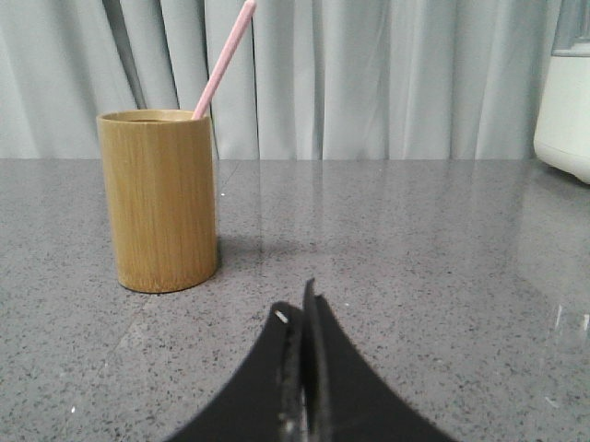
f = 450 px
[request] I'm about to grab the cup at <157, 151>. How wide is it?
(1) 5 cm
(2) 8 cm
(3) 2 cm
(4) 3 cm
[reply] (2)
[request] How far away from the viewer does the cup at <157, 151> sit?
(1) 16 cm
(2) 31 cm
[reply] (2)
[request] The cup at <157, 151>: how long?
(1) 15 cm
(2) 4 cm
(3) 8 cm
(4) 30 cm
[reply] (1)
